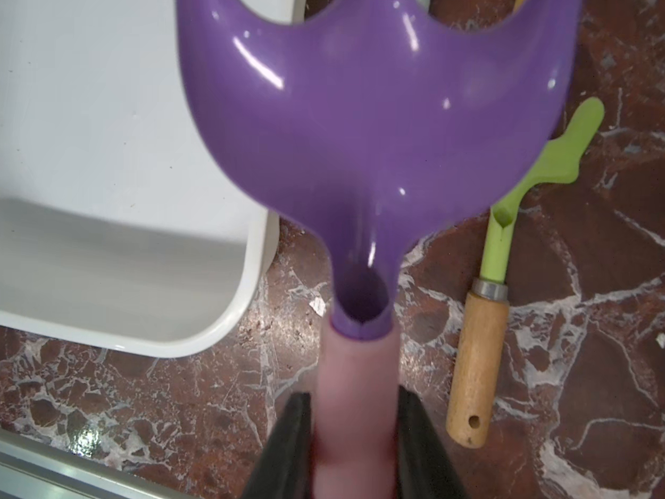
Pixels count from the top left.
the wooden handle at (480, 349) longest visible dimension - 3.0 in.
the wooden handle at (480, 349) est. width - 0.9 in.
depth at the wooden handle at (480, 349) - 7.8 in.
